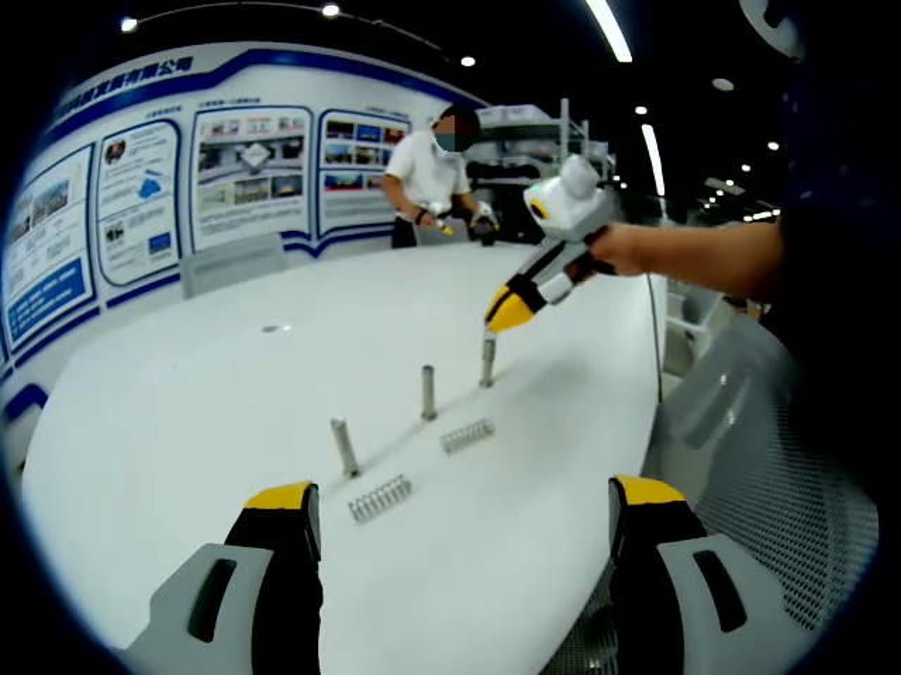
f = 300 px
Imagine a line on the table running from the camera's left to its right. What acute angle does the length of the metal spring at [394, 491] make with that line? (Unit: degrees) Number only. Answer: 43
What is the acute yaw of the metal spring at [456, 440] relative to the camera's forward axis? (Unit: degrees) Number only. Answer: 57
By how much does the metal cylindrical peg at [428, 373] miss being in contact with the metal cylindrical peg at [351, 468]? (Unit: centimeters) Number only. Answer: 9
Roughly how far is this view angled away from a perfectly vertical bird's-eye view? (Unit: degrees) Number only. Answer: 65
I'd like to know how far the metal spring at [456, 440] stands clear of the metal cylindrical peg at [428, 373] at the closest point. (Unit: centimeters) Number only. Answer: 3
